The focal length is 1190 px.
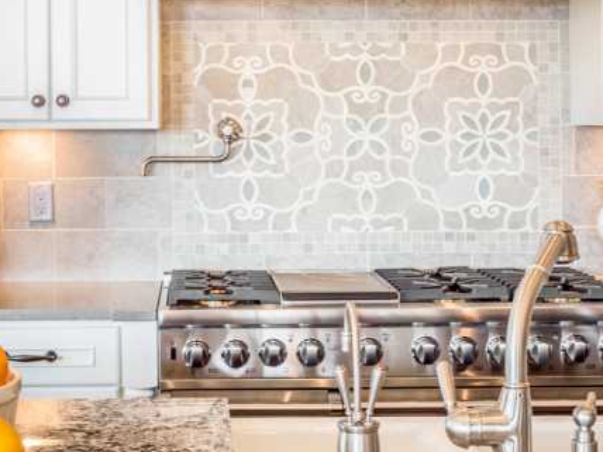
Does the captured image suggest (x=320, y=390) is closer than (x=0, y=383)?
No

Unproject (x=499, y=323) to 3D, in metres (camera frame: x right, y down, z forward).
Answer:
(0.48, 0.24, 3.04)

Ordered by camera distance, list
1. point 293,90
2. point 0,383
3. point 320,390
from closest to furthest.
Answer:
point 0,383 → point 320,390 → point 293,90

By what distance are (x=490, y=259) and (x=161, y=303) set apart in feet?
3.78

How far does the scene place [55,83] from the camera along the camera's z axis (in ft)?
10.5

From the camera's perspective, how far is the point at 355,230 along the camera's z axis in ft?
12.1

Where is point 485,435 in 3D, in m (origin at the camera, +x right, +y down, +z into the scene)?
(0.21, 0.24, 1.42)

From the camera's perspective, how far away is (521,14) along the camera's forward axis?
3724 mm

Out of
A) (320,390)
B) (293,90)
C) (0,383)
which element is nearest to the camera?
(0,383)

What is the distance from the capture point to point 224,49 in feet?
11.8

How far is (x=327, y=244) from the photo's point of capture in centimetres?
369

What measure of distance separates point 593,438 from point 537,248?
230 cm

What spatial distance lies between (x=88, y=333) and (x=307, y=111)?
109 centimetres

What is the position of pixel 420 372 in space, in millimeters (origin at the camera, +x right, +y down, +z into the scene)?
(286, 361, 3031)

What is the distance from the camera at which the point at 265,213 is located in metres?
3.66

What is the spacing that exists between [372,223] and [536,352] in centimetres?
81

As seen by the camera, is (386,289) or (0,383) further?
(386,289)

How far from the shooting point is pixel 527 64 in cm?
374

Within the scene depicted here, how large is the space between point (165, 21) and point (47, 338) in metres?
1.12

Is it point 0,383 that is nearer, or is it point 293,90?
point 0,383

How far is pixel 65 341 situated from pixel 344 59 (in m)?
1.29

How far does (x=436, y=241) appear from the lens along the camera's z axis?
374cm

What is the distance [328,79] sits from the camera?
12.0ft
